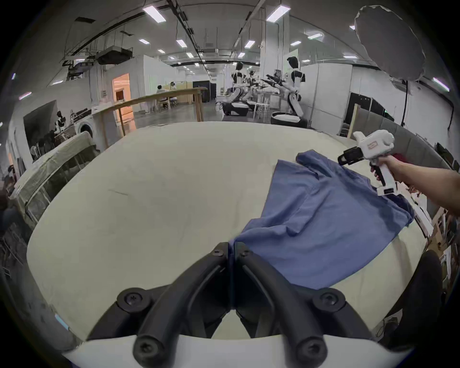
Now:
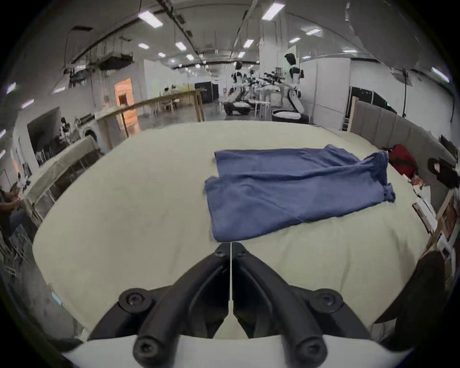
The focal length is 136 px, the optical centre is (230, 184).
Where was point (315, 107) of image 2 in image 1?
[313, 111]
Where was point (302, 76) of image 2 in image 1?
[303, 80]
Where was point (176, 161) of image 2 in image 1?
[181, 164]
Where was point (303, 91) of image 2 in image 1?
[303, 95]
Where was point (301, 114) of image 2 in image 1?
[300, 117]
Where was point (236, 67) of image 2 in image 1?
[237, 68]
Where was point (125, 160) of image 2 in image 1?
[123, 160]
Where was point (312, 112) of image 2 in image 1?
[310, 116]
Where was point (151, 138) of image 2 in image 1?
[151, 137]
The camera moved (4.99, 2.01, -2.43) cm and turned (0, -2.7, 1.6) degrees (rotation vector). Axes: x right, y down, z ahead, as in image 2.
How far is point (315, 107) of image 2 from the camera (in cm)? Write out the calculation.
In image 1: (313, 111)
Lens distortion: too large to triangulate
Depth by eye ~ 256.1 cm
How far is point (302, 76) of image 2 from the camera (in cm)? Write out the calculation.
In image 1: (303, 80)
Lens distortion: too large to triangulate
Depth by eye ~ 170.3 cm
